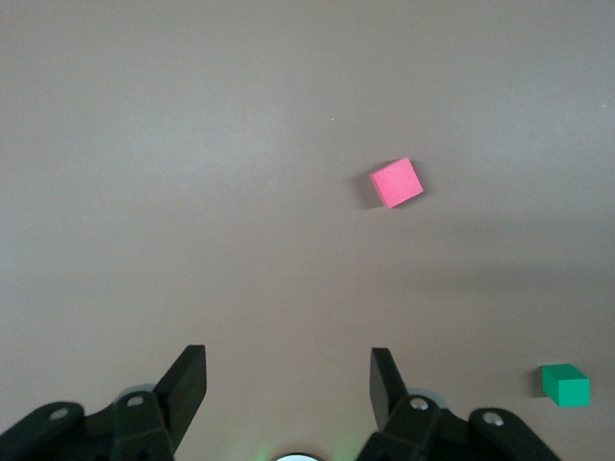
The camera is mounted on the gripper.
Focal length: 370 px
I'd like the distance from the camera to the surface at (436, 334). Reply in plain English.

The surface at (436, 334) has a depth from the camera of 664 mm.

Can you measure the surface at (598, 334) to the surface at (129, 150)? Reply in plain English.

The distance separating the surface at (598, 334) and the surface at (129, 150) is roughly 884 mm.

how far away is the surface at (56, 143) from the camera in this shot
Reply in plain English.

Along the camera's viewing axis, the surface at (56, 143) is 668 mm out.

